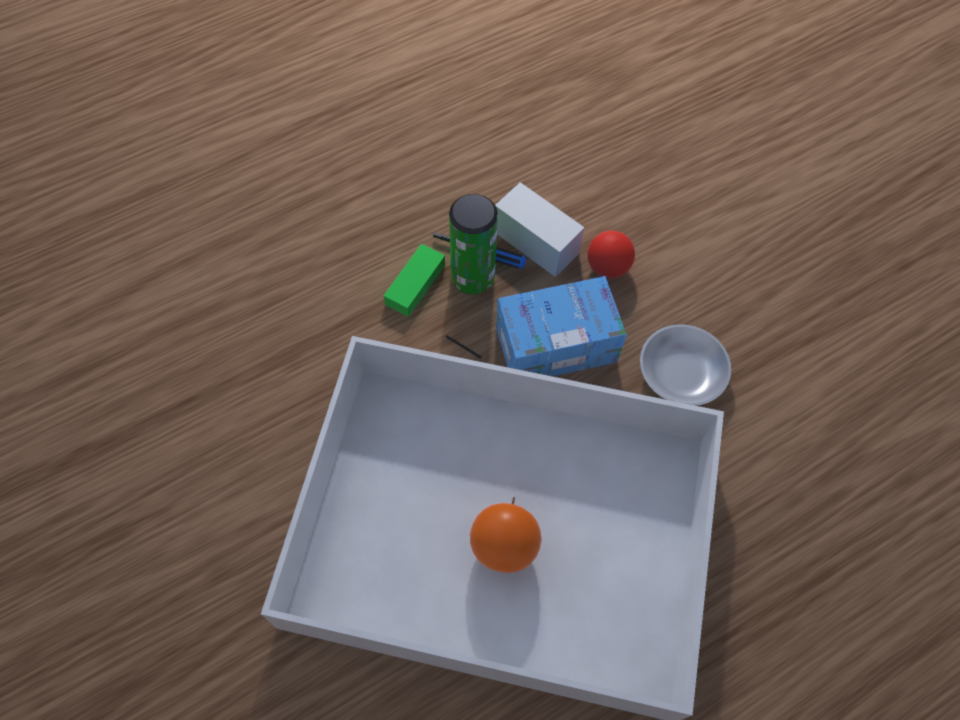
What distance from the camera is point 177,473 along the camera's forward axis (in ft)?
3.109

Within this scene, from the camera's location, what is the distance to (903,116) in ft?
3.906

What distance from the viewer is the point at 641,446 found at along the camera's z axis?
37.99 inches

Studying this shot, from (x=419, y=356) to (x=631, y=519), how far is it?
11.19 inches

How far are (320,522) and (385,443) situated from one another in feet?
0.361

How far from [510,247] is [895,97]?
592 mm

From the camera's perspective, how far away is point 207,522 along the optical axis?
92.3cm

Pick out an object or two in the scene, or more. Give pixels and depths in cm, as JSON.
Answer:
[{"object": "ball", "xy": [611, 254], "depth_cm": 102.1}, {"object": "can", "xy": [473, 243], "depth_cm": 95.3}]

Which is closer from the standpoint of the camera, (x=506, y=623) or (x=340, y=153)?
(x=506, y=623)

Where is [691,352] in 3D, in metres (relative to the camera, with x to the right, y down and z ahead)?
(0.246, -0.009, 1.017)

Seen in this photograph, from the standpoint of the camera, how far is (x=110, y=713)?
0.838 meters

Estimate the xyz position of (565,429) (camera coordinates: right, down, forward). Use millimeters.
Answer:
(95, 77, 973)

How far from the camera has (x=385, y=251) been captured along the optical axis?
3.546ft

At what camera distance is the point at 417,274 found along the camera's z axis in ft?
3.416

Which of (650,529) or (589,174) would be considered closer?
(650,529)

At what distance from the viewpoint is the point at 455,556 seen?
0.907 meters

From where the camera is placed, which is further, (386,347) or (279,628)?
(386,347)

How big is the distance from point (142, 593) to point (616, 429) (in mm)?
527
